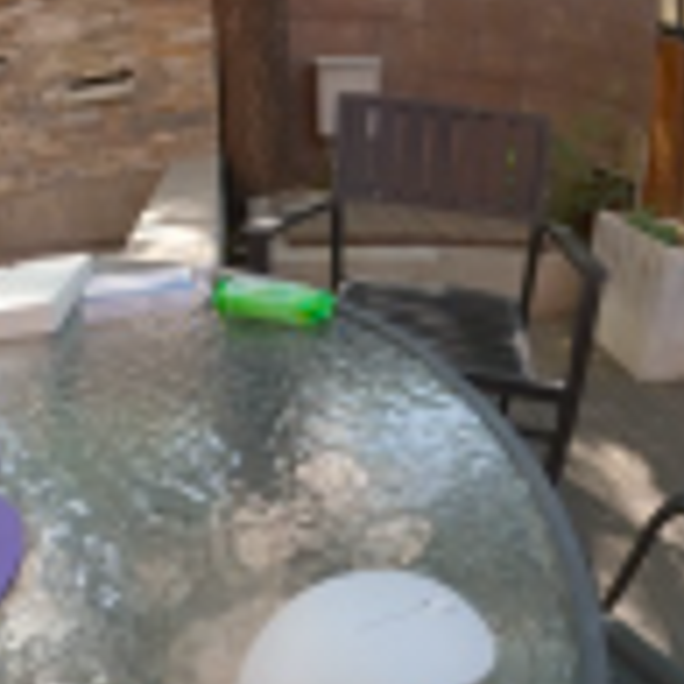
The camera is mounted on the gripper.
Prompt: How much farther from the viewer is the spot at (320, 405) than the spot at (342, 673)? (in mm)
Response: 200 mm

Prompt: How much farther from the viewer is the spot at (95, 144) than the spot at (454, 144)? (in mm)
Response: 1519 mm

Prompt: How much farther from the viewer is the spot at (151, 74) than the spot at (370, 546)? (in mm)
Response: 2503 mm

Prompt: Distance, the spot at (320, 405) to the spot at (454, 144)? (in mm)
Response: 1130 mm

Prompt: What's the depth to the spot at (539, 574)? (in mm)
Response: 255 mm

